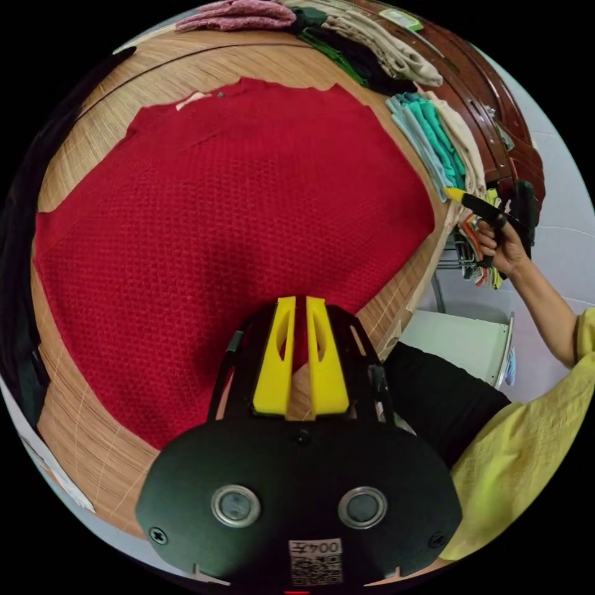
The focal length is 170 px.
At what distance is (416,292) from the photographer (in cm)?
30.3

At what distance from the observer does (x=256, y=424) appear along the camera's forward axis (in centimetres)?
4.9

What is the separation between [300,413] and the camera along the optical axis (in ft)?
0.717

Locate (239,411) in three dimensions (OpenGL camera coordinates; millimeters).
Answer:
(-23, -42, -59)

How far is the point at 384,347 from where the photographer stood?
0.275 metres

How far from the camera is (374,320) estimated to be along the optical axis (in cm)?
25.6

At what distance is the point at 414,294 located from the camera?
30.0 cm

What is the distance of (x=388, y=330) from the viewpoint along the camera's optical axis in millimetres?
275

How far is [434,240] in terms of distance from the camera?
0.323 meters

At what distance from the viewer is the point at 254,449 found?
42 mm

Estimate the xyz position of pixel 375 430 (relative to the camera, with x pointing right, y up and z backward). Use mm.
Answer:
(26, -43, -47)
